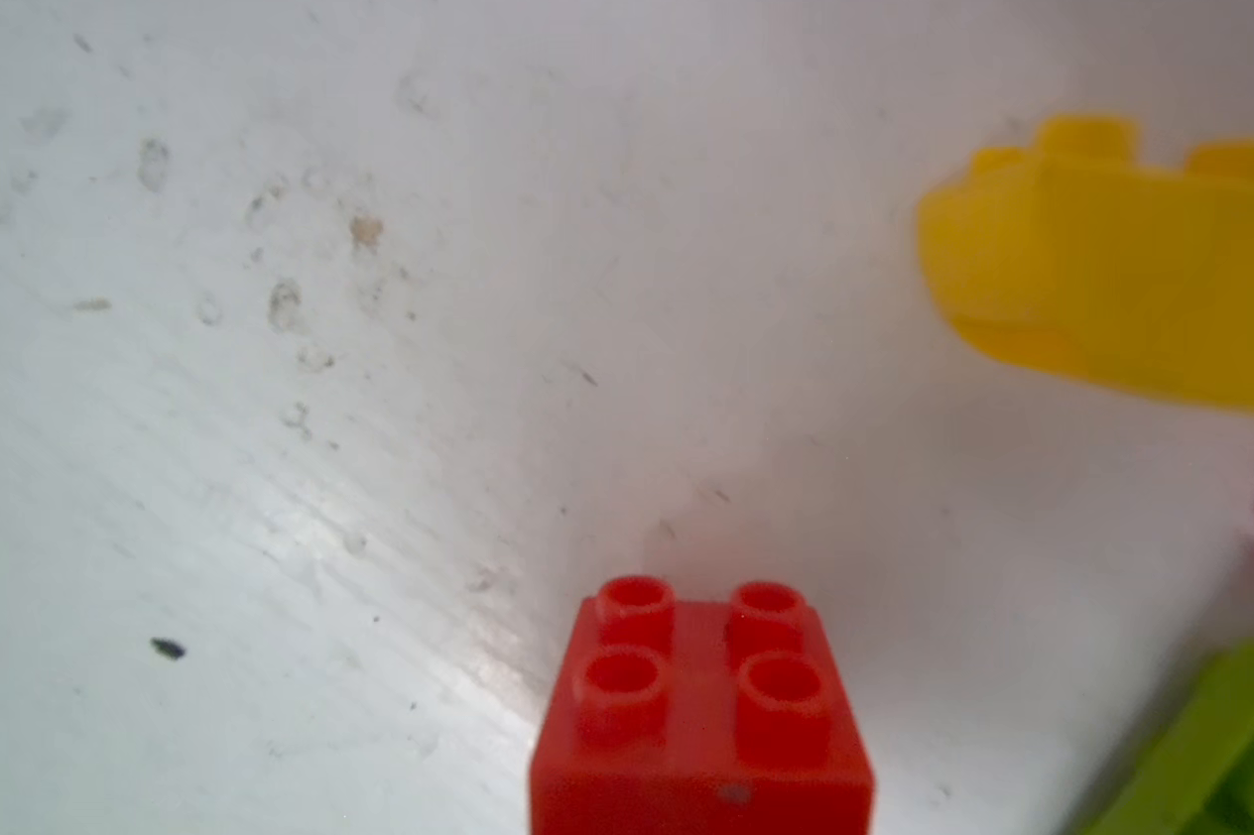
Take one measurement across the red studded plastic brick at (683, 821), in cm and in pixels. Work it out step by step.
Actual size ≈ 3.3 cm
Opposite edges: (531, 821), (867, 821)
Apparent size = 867 − 531 = 336 px
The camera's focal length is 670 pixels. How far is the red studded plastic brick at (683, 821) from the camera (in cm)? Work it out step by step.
Depth = focal length × actual size ÷ apparent size = 670 × 3.3 ÷ 336 = 6.6 cm
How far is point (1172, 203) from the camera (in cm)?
6.1
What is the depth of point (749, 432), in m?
0.097
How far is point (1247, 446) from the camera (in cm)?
9.9
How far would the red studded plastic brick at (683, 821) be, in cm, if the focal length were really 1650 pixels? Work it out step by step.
Depth = focal length × actual size ÷ apparent size = 1650 × 3.3 ÷ 336 = 16.2 cm
